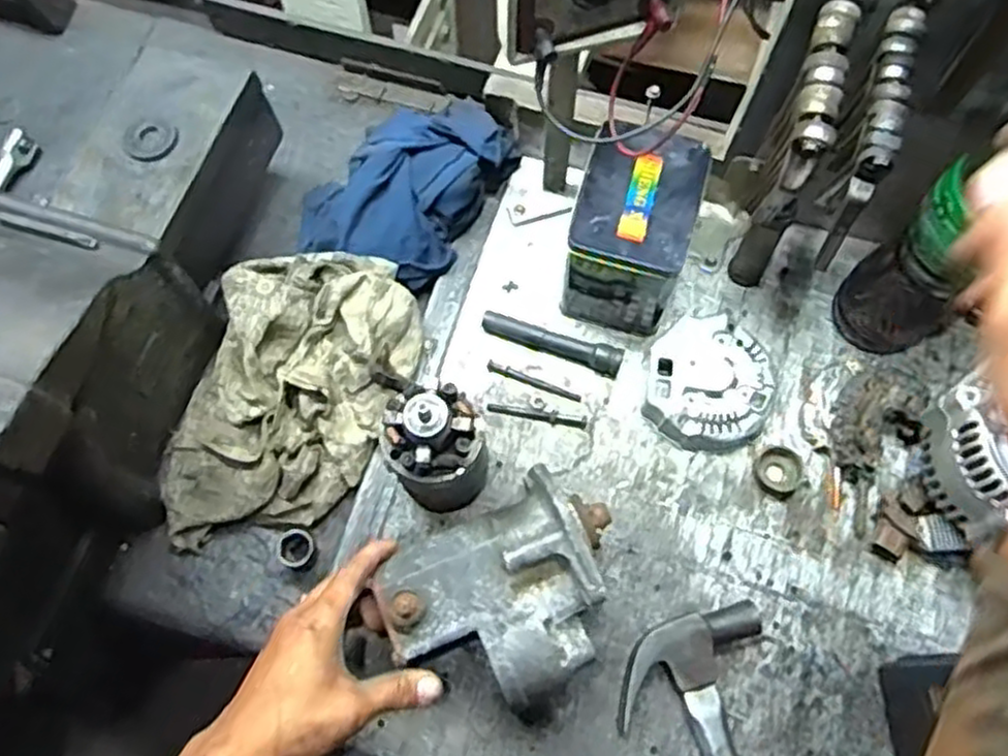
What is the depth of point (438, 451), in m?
0.549
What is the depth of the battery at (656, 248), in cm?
66.8
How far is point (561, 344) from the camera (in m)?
0.677
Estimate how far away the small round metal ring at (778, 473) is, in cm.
65.1
